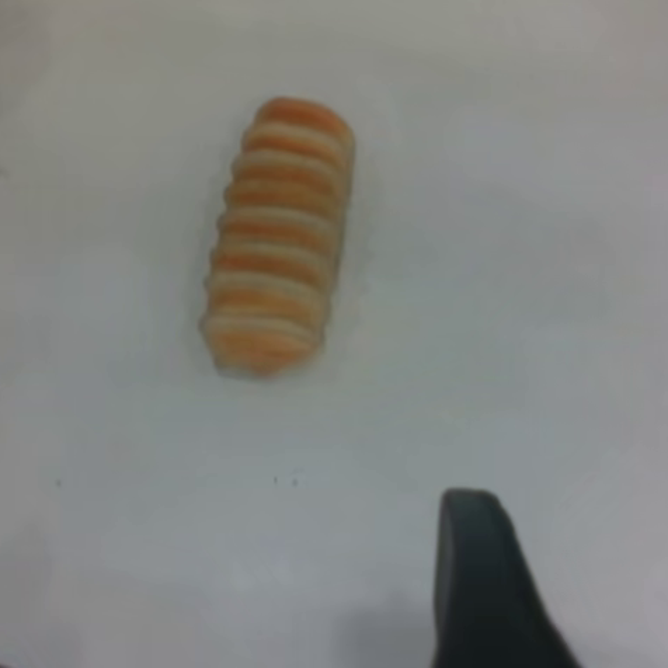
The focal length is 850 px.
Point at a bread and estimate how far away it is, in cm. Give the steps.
Position in the image: (277, 254)
Edge pixels: (252, 372), (306, 101)
Span in pixels = √((306 − 252)² + (372 − 101)²) = 276 px
Physical span ≈ 14.1 cm
Distance from the camera = focal length × physical span ÷ span in pixels = 850 × 14.1 ÷ 276 = 43.4 cm
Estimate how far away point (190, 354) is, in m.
0.440
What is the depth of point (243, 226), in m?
0.416
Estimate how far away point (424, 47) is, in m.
0.491
